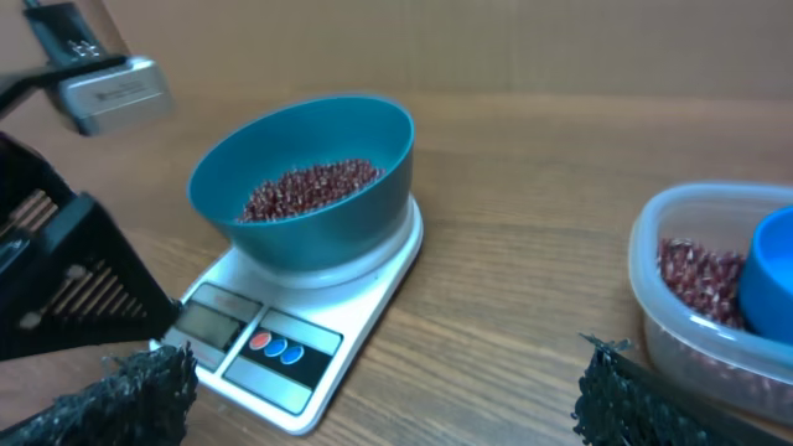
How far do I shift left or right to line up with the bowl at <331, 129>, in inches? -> 2 in to the left
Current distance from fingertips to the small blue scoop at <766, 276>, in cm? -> About 20 cm
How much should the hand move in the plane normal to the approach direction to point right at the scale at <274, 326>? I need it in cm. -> 8 cm to the left; 11 cm down
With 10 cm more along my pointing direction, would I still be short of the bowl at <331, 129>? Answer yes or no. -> Yes
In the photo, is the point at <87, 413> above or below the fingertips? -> Below
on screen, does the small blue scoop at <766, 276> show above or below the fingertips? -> Above
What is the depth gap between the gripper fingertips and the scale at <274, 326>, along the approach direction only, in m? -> About 0.15 m
